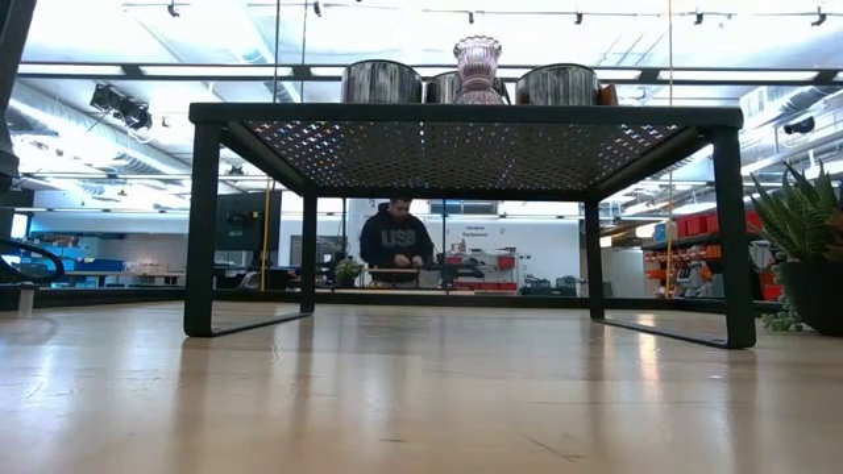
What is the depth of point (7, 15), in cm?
39.6
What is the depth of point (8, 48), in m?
0.40
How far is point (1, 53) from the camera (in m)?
0.40
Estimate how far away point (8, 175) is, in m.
0.41
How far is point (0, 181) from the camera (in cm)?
41.5
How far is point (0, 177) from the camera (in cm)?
41.3
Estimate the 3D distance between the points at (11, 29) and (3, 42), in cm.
1.7
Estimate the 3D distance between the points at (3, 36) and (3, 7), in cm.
2.7
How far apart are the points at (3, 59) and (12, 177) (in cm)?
10.9
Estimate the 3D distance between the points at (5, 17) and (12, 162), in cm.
13.3
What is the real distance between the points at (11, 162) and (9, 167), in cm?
0.6
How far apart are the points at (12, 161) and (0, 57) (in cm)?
9.6
